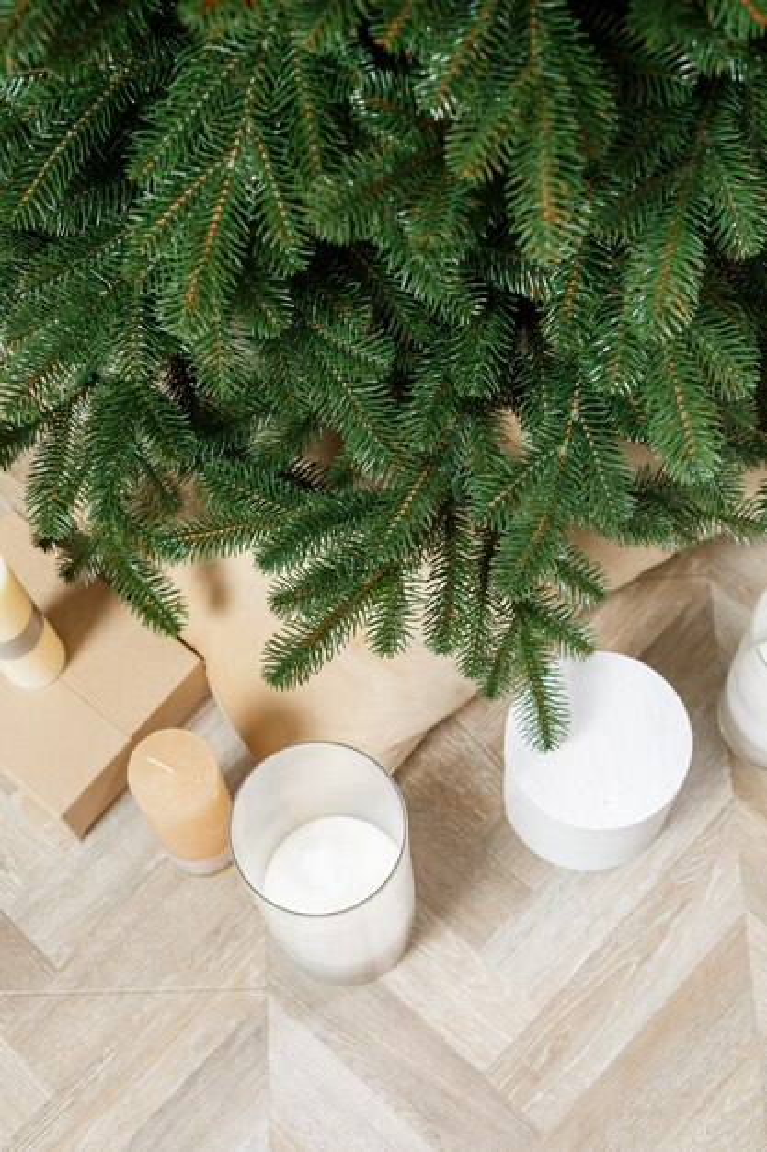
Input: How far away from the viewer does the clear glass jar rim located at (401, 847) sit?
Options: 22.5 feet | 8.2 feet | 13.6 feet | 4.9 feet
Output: 4.9 feet
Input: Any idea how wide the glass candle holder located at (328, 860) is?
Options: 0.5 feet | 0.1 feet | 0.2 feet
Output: 0.5 feet
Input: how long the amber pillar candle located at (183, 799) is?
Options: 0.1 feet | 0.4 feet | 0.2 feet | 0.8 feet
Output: 0.4 feet
